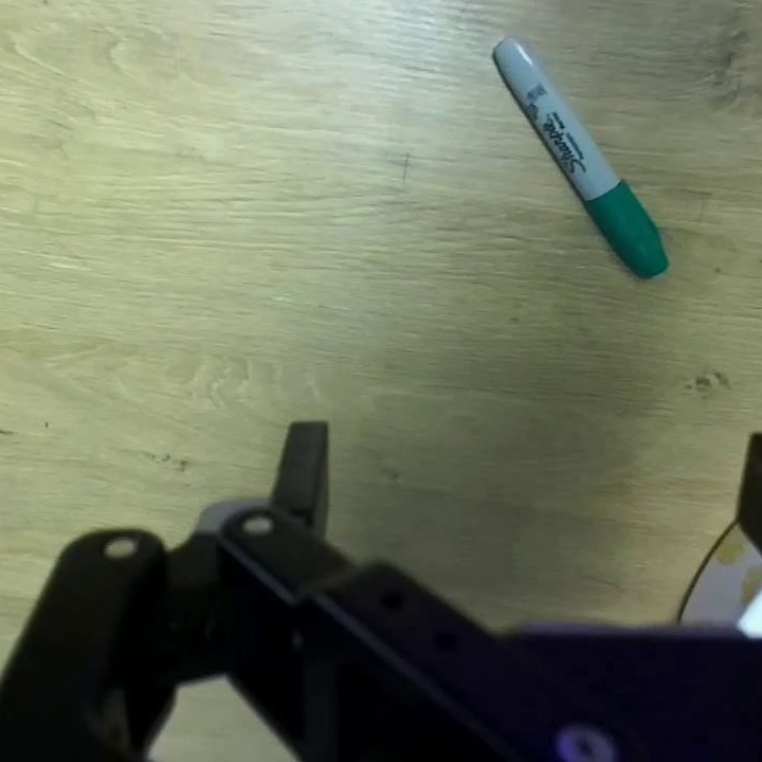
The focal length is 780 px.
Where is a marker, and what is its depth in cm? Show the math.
Location: (624, 223)
Edges: (503, 41), (658, 274)
Apparent size = √((658 − 503)² + (274 − 41)²) = 280 px
True size ≈ 13.8 cm
Distance = focal length × true size ÷ apparent size = 780 × 13.8 ÷ 280 = 38.4 cm
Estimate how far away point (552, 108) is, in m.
0.368
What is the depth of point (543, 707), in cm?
7.3
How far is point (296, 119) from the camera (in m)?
0.388
